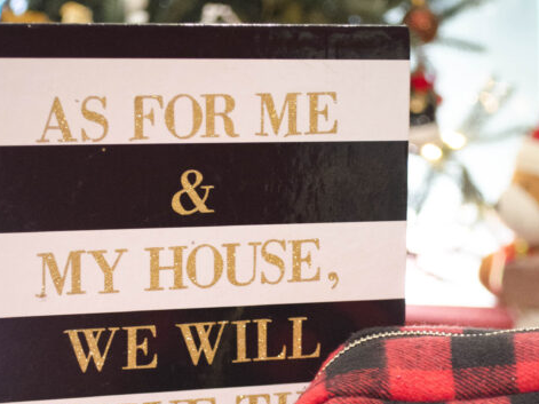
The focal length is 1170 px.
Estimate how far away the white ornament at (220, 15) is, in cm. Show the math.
Endpoints: (199, 20), (241, 20)
True span ≈ 6.4 cm
Apparent span = 241 - 199 = 42 px
Distance = focal length * true span / apparent span = 1170 * 6.4 / 42 = 178.3 cm
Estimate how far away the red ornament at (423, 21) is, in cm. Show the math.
Endpoints: (410, 6), (435, 39)
True span ≈ 6.6 cm
Apparent span = sqrt((435 - 410)^2 + (39 - 6)^2) = 41 px
Distance = focal length * true span / apparent span = 1170 * 6.6 / 41 = 188.3 cm
